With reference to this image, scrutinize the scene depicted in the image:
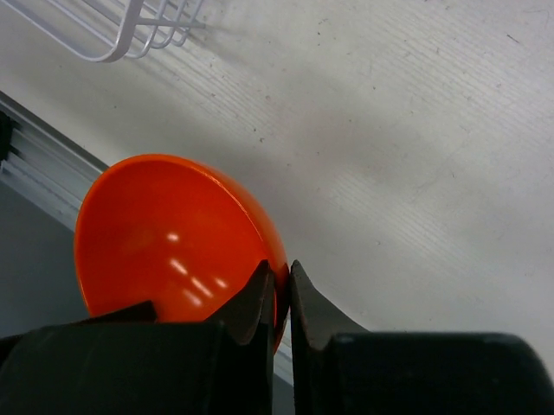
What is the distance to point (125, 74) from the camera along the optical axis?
0.31 metres

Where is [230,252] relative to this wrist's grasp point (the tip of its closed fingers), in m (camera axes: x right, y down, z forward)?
(-0.027, 0.003, 0.032)

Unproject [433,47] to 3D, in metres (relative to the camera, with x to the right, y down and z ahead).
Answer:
(0.107, -0.119, 0.242)

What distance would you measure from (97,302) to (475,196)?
10.67 inches

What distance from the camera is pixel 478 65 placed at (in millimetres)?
238

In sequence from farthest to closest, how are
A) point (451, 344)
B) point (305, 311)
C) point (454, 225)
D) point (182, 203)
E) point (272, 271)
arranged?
point (454, 225) → point (182, 203) → point (272, 271) → point (305, 311) → point (451, 344)

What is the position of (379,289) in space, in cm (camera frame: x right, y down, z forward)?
(8.9, 7.1, 31.7)

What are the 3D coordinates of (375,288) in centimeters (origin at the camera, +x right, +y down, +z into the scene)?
(8.5, 7.1, 31.8)

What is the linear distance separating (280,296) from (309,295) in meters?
0.03

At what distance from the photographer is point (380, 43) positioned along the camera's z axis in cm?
24.9

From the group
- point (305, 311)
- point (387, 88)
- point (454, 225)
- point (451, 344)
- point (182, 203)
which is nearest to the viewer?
point (451, 344)

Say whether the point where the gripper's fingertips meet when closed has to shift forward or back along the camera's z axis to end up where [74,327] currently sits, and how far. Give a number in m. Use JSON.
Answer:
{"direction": "back", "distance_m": 0.115}

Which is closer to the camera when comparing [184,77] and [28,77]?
[184,77]

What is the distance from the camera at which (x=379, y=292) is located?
0.32 m

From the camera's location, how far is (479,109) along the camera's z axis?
247mm

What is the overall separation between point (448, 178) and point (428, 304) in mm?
119

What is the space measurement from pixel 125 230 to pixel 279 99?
6.61 inches

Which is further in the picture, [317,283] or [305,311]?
[317,283]

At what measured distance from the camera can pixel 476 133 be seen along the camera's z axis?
253 millimetres

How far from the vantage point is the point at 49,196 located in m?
0.38

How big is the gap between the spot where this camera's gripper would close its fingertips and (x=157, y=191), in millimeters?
69

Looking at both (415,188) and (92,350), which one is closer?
(92,350)

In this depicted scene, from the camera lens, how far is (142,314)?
17.6 cm

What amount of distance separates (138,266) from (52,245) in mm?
301

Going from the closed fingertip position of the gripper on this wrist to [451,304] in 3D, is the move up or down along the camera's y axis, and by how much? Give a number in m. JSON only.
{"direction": "down", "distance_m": 0.065}

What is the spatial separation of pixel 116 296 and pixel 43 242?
1.021ft

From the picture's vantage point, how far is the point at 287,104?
28.1 centimetres
